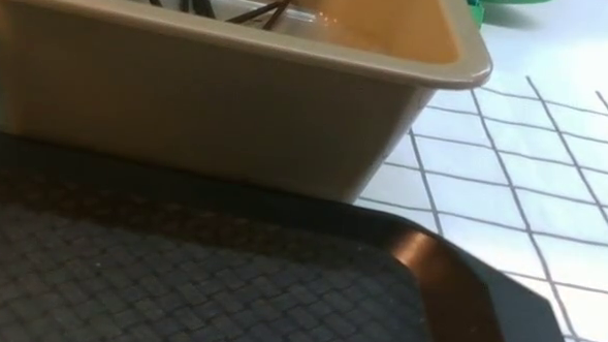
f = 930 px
Question: The point at 193,158 or the point at 489,32, farther from camera?
Answer: The point at 489,32.

Question: between the point at 603,28 and the point at 165,221 which is further from camera
Answer: The point at 603,28.

Question: For this image, determine the depth of the point at 327,321.
Answer: 37 centimeters.

